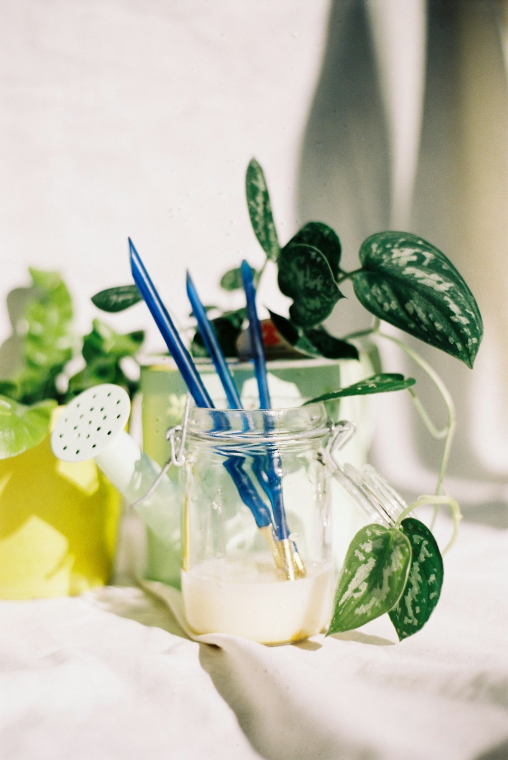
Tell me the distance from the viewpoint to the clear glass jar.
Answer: Approximately 57.7 centimetres.
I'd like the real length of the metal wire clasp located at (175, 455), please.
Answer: 6.9 centimetres.
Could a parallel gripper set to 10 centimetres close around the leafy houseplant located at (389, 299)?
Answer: no
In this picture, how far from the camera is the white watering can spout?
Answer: Maybe 57.4 centimetres.
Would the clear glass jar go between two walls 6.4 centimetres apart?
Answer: no
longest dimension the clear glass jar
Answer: About 12.7 centimetres, I think.
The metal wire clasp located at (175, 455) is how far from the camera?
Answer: The metal wire clasp located at (175, 455) sits about 56.3 centimetres away.
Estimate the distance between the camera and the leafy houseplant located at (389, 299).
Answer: Approximately 55.0 centimetres.
